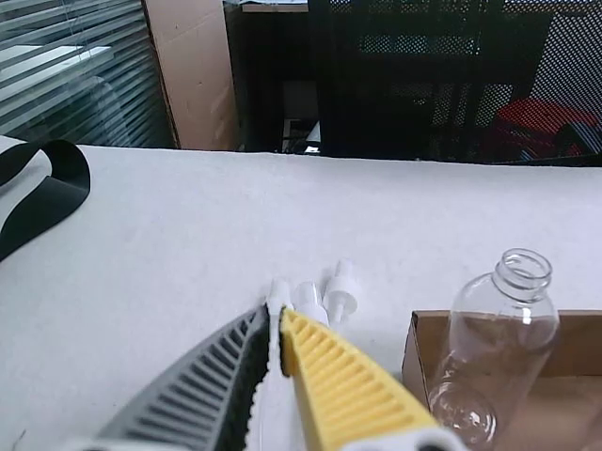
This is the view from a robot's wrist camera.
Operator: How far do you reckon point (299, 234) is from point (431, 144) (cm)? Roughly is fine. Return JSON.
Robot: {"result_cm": 36}
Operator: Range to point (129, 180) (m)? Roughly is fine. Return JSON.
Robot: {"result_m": 0.47}
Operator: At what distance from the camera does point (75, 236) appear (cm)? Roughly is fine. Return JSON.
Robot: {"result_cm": 39}
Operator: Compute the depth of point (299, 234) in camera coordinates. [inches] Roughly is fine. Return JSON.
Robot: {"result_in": 15}
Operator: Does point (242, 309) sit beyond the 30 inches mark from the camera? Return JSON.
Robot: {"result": false}
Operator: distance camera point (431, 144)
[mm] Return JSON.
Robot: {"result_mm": 653}
